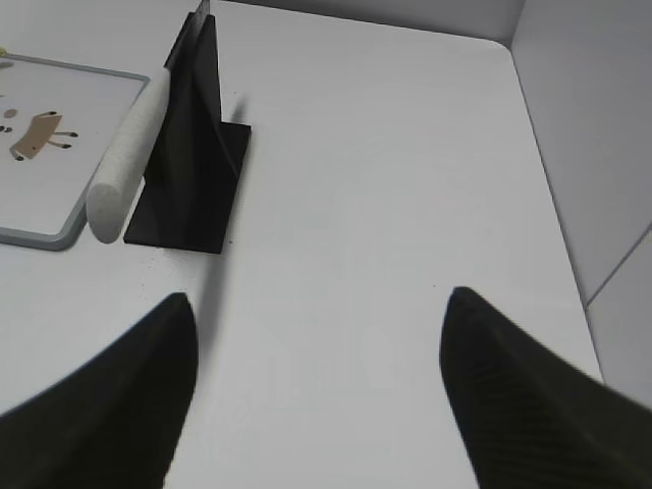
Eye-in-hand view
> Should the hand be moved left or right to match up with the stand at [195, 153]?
Left, that's it.
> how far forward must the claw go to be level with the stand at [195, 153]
29.3 cm forward.
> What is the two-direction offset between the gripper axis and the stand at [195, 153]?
Go 9.7 cm left and 4.1 cm down.
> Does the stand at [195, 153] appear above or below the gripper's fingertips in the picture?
In the picture, the stand at [195, 153] is above the gripper's fingertips.
